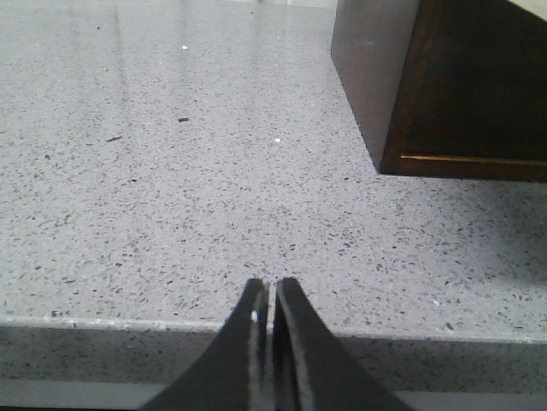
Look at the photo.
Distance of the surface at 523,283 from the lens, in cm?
19.7 cm

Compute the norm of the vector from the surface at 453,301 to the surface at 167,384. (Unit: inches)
5.1 in

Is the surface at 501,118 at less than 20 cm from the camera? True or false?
false

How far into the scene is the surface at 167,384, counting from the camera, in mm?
183 mm

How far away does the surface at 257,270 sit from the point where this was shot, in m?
0.194 m

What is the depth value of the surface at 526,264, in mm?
207 mm

